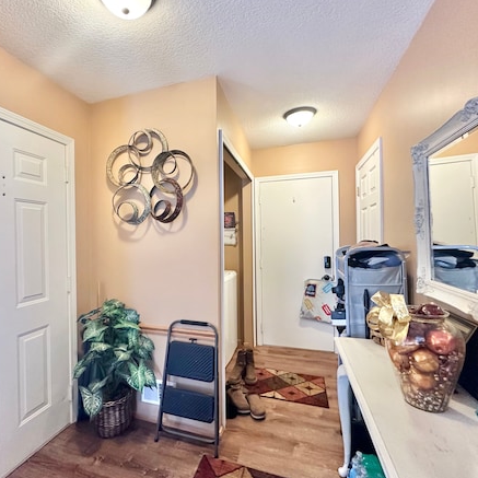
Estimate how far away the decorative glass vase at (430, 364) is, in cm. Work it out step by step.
Edge pixels: (428, 302), (427, 412)
Physical size ~ 36.7 cm
Size in the image = sqrt((428 - 427)**2 + (412 - 302)**2) = 110 px
Focal length ~ 280 px
Depth = focal length * physical size / size in the image = 280 * 36.7 / 110 = 93.4 cm
